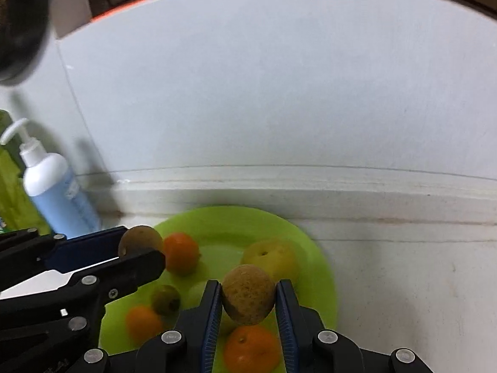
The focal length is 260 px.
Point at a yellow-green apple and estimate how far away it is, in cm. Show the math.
Position in the image: (273, 258)
Edges: (250, 245), (298, 270)
Apparent span = sqrt((298 - 250)**2 + (270 - 245)**2) = 54 px
True span ~ 4.5 cm
Depth = focal length * true span / apparent span = 260 * 4.5 / 54 = 21.7 cm
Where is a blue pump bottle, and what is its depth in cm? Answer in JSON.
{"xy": [53, 192], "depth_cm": 22.1}
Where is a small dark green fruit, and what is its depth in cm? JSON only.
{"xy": [166, 299], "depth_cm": 21.1}
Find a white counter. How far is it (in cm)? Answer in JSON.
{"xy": [437, 307], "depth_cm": 19.4}
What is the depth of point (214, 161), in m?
0.277
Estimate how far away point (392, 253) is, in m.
0.247
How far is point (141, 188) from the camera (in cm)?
30.4
